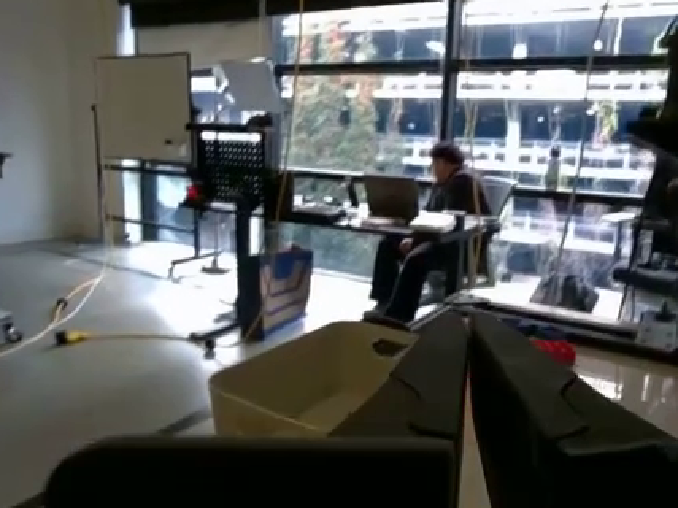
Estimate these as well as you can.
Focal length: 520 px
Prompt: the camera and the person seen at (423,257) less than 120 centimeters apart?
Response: nope

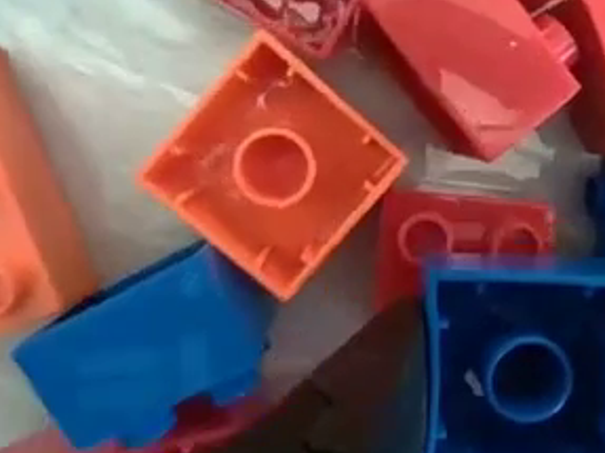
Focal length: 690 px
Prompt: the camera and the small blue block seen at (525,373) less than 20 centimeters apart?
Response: yep

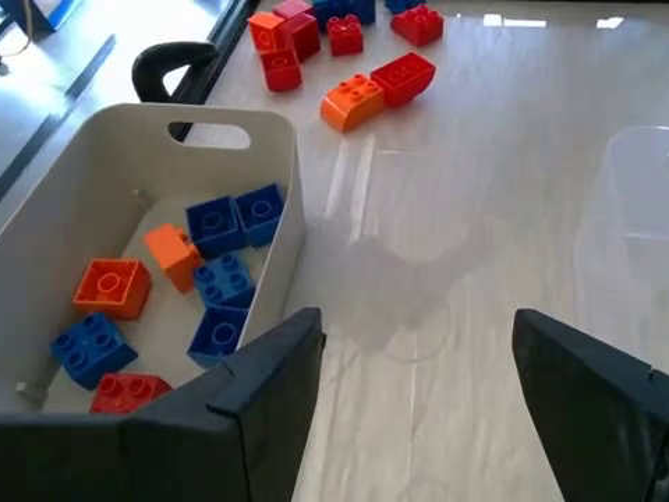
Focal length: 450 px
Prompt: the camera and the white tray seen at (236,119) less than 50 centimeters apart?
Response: yep

